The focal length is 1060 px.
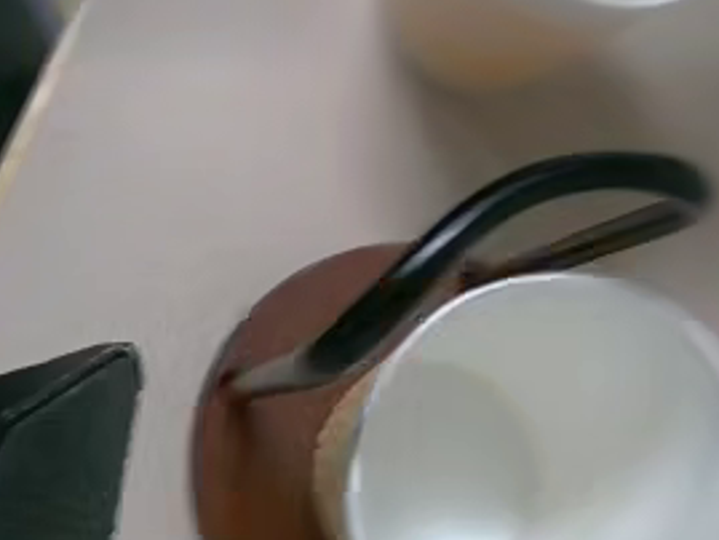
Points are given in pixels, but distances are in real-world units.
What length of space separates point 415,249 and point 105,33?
5.36 inches

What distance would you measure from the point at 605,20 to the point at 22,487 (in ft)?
0.57

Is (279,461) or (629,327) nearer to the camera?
(629,327)

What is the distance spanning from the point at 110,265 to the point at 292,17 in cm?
8.1

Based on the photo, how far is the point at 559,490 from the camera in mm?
255

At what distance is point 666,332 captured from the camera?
187 millimetres

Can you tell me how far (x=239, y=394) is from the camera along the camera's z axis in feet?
0.81

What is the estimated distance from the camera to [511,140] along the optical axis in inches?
11.34

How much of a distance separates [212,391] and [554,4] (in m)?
0.12

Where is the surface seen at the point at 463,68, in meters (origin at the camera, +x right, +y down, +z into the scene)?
(0.027, -0.052, 0.273)

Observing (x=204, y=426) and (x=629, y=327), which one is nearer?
(x=629, y=327)

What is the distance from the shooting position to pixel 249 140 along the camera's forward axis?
0.889 ft

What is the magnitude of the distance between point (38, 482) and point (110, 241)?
0.606 feet

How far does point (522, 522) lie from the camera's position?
0.863 feet

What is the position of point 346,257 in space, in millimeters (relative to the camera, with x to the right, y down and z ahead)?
(-3, -3, 268)

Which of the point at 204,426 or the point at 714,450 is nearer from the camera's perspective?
the point at 714,450

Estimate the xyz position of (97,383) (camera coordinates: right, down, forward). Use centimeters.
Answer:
(-2.3, 1.0, 9.2)

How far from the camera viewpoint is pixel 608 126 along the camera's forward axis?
0.29 meters

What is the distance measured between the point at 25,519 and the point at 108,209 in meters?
0.19

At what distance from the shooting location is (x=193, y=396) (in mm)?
256

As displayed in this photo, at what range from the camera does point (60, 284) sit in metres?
0.25
